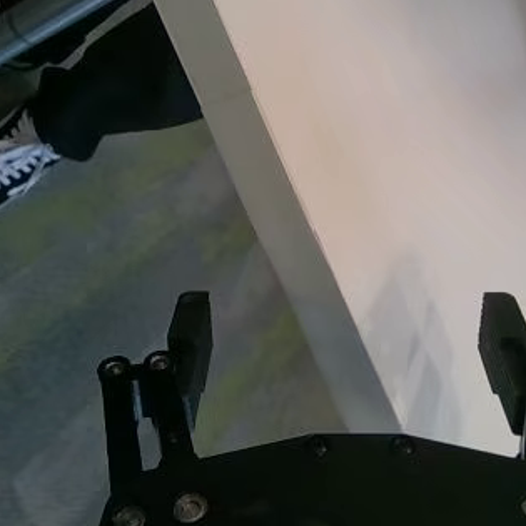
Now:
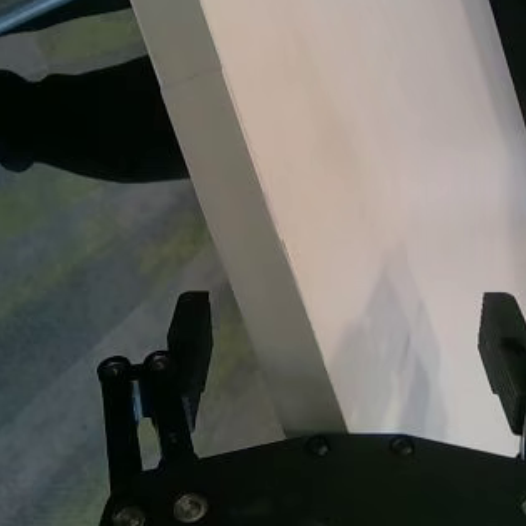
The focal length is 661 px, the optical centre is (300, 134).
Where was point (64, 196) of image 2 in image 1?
[127, 189]
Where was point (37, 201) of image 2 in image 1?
[102, 194]
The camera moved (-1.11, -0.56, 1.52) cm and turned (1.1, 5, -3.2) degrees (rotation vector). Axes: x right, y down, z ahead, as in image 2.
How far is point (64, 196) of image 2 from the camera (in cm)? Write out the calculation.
In image 1: (127, 189)
Lens distortion: small
With the camera's turn undone = (127, 189) rotated by (-1.1, -5, 3.2) degrees = (60, 192)
Parallax in x = 60 - 64 = -4 px, too small to triangulate
Depth: about 109.7 cm
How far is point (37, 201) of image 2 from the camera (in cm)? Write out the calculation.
In image 1: (102, 194)
Lens distortion: small
With the camera's turn undone = (102, 194) rotated by (-1.1, -5, 3.2) degrees = (33, 196)
Parallax in y = 196 - 201 = -5 px, too small to triangulate
Depth: about 104.6 cm
